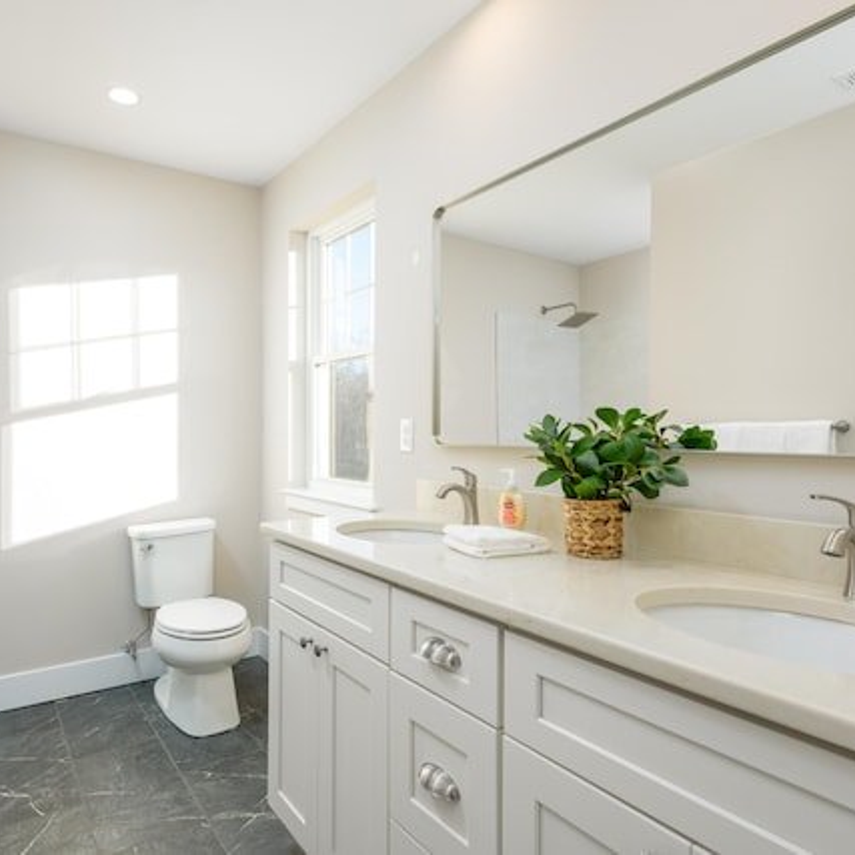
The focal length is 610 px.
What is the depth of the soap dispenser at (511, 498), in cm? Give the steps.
Edges: (512, 468), (511, 528)
Actual size ≈ 16.3 cm
Size in pixels = sqrt((512 - 511)^2 + (528 - 468)^2) = 60 px
Distance = focal length * actual size / size in pixels = 610 * 16.3 / 60 = 165.7 cm
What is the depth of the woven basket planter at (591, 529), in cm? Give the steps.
Edges: (564, 529), (624, 529)
Actual size ≈ 13.4 cm
Size in pixels = 624 - 564 = 60 px
Distance = focal length * actual size / size in pixels = 610 * 13.4 / 60 = 136.2 cm
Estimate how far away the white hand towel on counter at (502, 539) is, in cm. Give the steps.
Edges: (442, 540), (550, 544)
Actual size ≈ 25.2 cm
Size in pixels = sqrt((550 - 442)^2 + (544 - 540)^2) = 108 px
Distance = focal length * actual size / size in pixels = 610 * 25.2 / 108 = 142.3 cm
